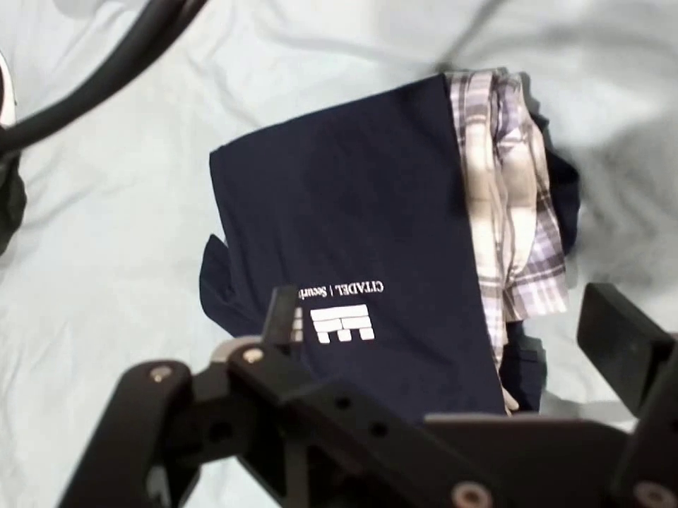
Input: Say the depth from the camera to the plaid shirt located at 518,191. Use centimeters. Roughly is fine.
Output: 36 cm
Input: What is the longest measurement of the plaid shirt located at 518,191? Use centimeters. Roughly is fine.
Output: 18 cm
